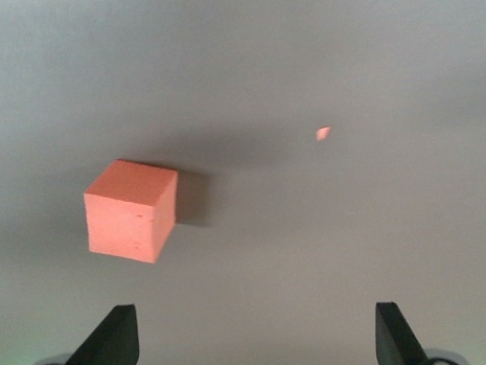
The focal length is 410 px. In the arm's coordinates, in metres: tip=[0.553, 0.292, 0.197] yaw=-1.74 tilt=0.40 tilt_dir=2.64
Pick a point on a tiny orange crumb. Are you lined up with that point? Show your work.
Tiny orange crumb: pixel (323, 133)
Going straight down, the gripper lands at: (300, 121)
Offset right in the picture ≈ 0.020 m
Offset up in the picture ≈ -0.010 m
Picture right, in the arm's axes = (cos(yaw), sin(yaw)) = (cos(-1.74), sin(-1.74)) = (-0.168, -0.986)
Picture up, in the arm's axes = (-sin(yaw), cos(yaw)) = (0.986, -0.168)
Move = offset right * picture right + offset up * picture up = 0.020 * (-0.168, -0.986) + (-0.010) * (0.986, -0.168) = (-0.013, -0.018) m
Target = tip + move = (0.553, 0.292) + (-0.013, -0.018) = (0.540, 0.274) m
Distance to move = sqrt((-0.013)^2 + (-0.018)^2) = 0.022 m
Lined up (within 0.02 m)? 0.022 >= 0.02, so no
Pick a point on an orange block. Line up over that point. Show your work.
Orange block: pixel (130, 211)
Going straight down, the gripper lands at: (300, 121)
Offset right in the picture ≈ -0.133 m
Offset up in the picture ≈ -0.060 m
Picture right, in the arm's axes = (cos(yaw), sin(yaw)) = (cos(-1.74), sin(-1.74)) = (-0.168, -0.986)
Picture up, in the arm's axes = (-sin(yaw), cos(yaw)) = (0.986, -0.168)
Move = offset right * picture right + offset up * picture up = -0.133 * (-0.168, -0.986) + (-0.060) * (0.986, -0.168) = (-0.037, 0.141) m
Target = tip + move = (0.553, 0.292) + (-0.037, 0.141) = (0.516, 0.433) m
Distance to move = sqrt((-0.037)^2 + 0.141^2) = 0.146 m
Lined up before the move (within 0.02 m)? 0.146 >= 0.02, so no
